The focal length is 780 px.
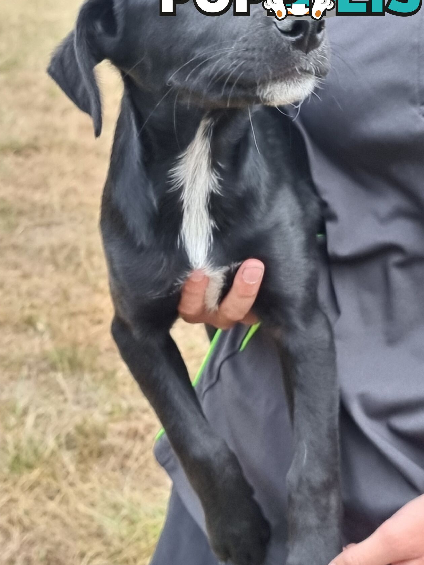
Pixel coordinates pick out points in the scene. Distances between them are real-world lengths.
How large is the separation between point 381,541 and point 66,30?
313 inches

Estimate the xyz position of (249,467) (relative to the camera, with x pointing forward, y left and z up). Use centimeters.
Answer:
(134, -6, -31)

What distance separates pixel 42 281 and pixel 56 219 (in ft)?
2.24

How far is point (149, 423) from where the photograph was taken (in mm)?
2687

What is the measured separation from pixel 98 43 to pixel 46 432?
4.83 feet

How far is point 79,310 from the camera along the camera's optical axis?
3.21 meters

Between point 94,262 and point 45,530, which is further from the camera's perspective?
point 94,262

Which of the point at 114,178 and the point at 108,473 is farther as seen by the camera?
the point at 108,473

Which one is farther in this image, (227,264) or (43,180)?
(43,180)

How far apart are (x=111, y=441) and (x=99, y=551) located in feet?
1.45

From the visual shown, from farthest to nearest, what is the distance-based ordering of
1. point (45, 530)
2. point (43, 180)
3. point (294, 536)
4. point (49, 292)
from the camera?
point (43, 180), point (49, 292), point (45, 530), point (294, 536)

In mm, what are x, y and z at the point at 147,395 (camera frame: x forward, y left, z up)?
(1375, 112, -197)

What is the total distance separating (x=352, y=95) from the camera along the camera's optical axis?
1149mm

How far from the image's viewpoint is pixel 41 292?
3.35 meters

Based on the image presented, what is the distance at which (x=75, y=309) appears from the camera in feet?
10.6

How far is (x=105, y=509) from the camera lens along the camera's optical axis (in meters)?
2.32

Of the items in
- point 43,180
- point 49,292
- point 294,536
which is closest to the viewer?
point 294,536

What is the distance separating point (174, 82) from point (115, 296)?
1.24 feet

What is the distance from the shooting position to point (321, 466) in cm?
115

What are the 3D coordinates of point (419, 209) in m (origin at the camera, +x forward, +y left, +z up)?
(1.13, -0.30, 0.10)

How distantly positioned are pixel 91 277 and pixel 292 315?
7.51 ft

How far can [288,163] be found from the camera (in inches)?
53.1

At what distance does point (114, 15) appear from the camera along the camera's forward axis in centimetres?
146
